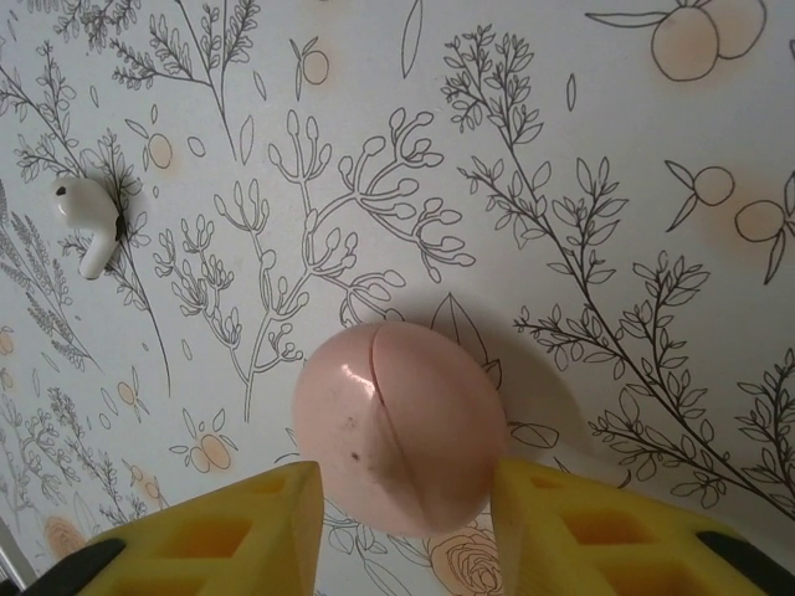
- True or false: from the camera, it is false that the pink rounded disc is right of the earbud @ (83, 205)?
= false
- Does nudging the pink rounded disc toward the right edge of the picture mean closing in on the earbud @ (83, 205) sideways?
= no
